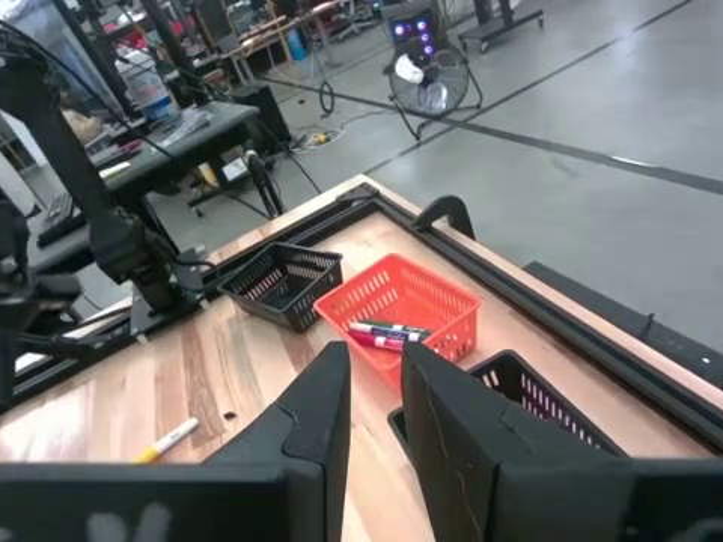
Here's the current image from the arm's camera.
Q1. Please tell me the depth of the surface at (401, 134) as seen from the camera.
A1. about 353 cm

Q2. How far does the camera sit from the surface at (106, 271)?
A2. about 66 cm

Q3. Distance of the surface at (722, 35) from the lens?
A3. about 306 cm

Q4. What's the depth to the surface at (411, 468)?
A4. about 40 cm

